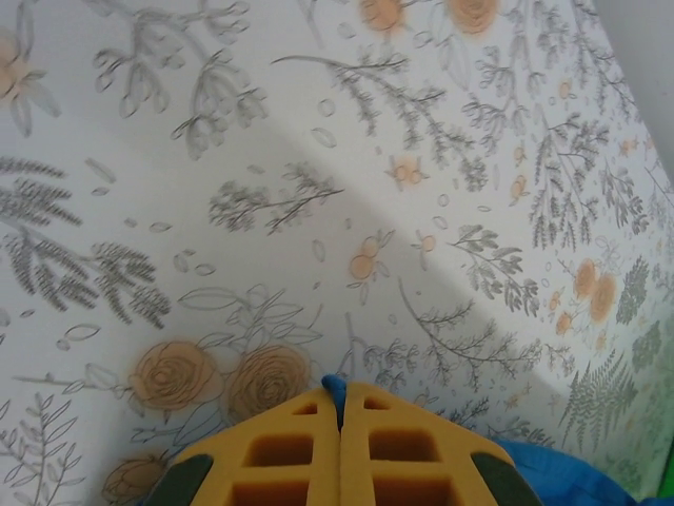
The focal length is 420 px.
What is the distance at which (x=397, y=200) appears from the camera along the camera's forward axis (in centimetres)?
19.1

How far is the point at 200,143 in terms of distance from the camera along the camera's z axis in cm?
13.8

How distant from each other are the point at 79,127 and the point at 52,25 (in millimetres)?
26

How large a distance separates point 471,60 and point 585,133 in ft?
0.397

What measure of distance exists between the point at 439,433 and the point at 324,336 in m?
0.116

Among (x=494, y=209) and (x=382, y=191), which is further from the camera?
(x=494, y=209)

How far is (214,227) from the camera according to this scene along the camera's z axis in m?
0.147

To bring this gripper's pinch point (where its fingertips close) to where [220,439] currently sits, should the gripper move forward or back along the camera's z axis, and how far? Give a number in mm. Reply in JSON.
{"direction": "back", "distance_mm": 25}

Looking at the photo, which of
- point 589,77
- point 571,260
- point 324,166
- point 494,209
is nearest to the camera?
point 324,166

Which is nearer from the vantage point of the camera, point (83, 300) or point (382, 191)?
point (83, 300)

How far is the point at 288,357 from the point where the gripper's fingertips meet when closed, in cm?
8.4

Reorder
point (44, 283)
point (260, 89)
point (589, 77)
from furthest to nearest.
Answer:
point (589, 77), point (260, 89), point (44, 283)

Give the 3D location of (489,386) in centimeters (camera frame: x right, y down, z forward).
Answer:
(10.1, 8.5, 26.5)

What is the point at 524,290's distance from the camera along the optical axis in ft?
0.872

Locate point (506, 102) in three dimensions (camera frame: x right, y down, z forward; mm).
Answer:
(93, -80, 220)

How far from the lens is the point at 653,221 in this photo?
14.17 inches

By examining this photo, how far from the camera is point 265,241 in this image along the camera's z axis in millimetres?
159

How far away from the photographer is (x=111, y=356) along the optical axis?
13.6 centimetres

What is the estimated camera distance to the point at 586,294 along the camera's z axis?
31.5 cm

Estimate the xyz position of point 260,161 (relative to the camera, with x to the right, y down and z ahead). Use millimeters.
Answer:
(-26, -33, 151)

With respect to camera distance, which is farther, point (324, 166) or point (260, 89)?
point (324, 166)

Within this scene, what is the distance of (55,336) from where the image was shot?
12.6cm

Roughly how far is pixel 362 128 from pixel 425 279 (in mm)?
84

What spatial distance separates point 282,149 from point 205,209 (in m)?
0.036

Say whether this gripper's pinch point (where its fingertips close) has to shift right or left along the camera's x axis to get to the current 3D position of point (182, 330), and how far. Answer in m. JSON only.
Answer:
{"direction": "left", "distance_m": 0.055}

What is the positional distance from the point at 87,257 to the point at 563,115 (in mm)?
265

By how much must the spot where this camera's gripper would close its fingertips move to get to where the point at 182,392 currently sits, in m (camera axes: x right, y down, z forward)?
(-0.057, 0.016, 0.058)
